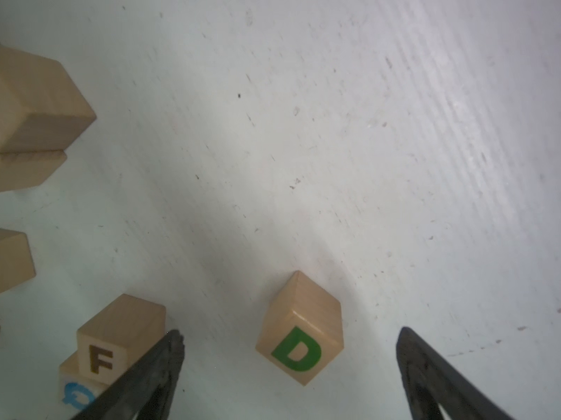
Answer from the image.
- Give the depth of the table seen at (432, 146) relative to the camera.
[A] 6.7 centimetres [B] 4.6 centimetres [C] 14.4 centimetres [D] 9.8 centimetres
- D
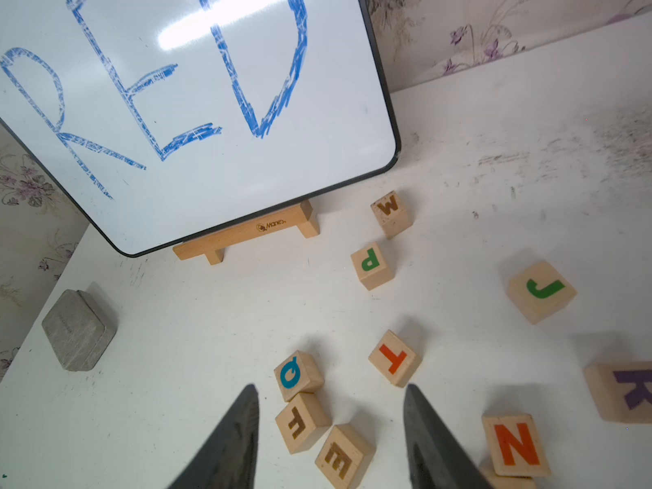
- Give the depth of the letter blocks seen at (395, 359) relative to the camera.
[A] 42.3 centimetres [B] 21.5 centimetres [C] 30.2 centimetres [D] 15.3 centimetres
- B
